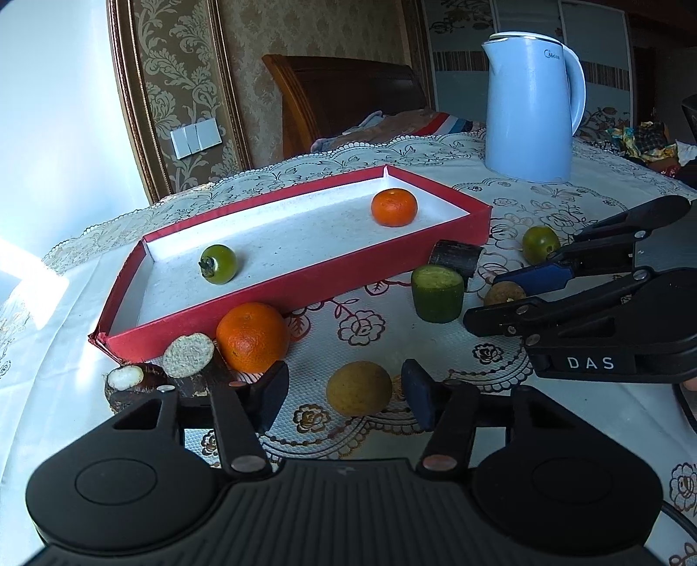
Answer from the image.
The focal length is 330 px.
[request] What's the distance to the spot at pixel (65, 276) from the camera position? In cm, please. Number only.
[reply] 36.5
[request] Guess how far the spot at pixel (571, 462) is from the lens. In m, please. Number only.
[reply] 0.050
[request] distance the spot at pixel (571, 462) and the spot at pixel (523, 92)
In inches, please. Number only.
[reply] 18.8
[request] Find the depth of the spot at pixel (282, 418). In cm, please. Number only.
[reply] 15.6
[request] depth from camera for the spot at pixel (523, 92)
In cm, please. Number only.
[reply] 34.5
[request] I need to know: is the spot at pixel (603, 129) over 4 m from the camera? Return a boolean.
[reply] false
